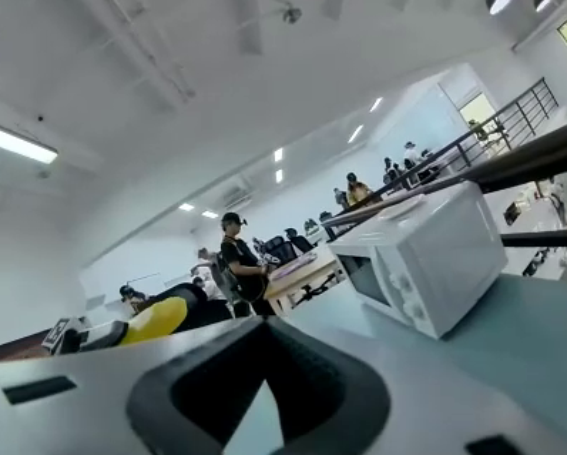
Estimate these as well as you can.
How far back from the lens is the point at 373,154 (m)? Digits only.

5.65

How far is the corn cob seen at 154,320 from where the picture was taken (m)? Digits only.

0.25

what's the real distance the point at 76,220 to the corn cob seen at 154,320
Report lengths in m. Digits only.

3.61

